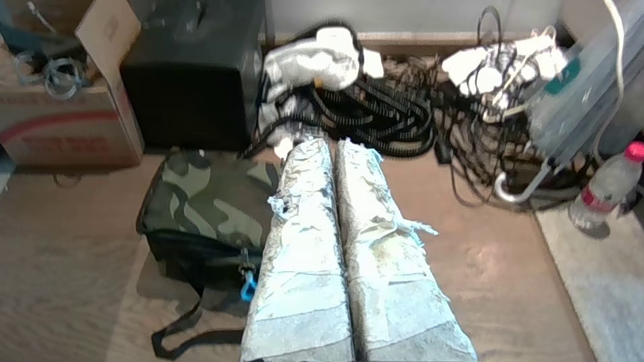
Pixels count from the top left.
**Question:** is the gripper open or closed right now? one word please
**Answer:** closed

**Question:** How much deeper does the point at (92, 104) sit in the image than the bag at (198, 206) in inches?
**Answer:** Roughly 5.2 inches

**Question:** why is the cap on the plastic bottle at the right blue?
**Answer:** the cap on that bottle is actually red, not blue.

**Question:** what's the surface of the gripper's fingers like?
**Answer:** wrapped in worn, peeling whitish tape

